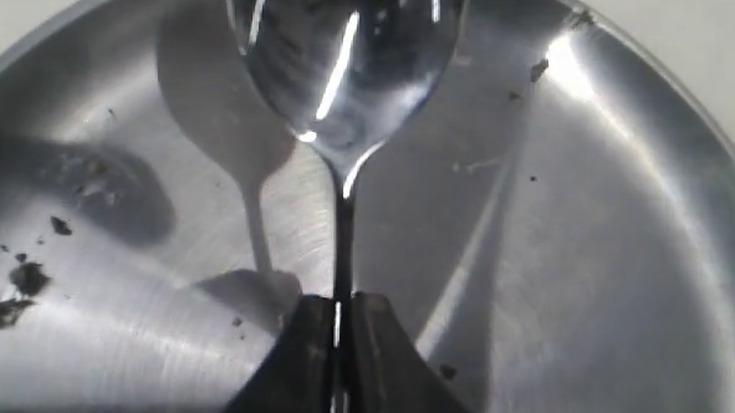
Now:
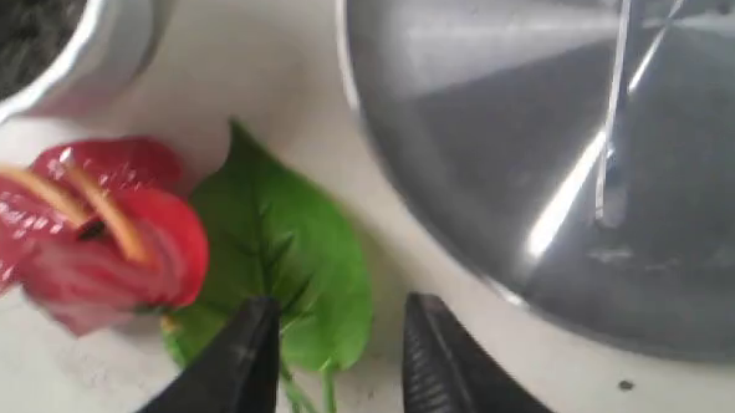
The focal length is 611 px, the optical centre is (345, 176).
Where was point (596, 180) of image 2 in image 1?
out of view
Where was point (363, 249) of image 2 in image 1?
out of view
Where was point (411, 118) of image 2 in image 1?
out of view
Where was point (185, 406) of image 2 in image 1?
on the gripper
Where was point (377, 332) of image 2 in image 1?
out of view
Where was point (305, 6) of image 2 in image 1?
out of view
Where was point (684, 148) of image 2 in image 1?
out of view
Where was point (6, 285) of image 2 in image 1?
out of view
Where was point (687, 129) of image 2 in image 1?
out of view
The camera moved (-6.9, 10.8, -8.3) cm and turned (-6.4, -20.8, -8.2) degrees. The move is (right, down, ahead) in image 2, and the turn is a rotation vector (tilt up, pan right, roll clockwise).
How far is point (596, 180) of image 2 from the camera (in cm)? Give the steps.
In image 1: out of view, so can't triangulate
Estimated depth ≈ 24.0 cm
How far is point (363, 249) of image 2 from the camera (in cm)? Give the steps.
In image 1: out of view, so can't triangulate
Estimated depth ≈ 25.1 cm
